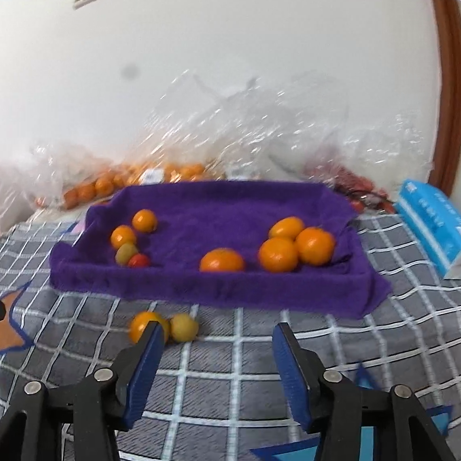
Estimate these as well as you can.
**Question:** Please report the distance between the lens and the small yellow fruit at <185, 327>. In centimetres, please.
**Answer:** 20.2 centimetres

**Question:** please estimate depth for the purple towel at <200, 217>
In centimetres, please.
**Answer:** 35.5 centimetres

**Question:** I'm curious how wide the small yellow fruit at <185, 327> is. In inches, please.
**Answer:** 0.9 inches

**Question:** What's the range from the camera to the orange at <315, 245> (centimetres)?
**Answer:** 24.3 centimetres

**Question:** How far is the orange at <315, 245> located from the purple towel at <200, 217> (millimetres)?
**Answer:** 174 millimetres

